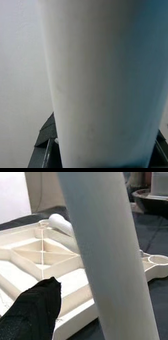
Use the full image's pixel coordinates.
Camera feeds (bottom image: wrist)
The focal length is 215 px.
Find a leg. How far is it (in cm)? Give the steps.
Location: (110, 272)
Endpoints: (86, 274), (141, 259)
Span in pixels = √((141 - 86)² + (274 - 259)²) = 57 px
Real span ≈ 3.1 cm
Distance from the camera = focal length × real span / span in pixels = 215 × 3.1 / 57 = 11.7 cm
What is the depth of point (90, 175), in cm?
9.5
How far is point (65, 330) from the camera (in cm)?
32.9
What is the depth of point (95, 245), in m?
0.107
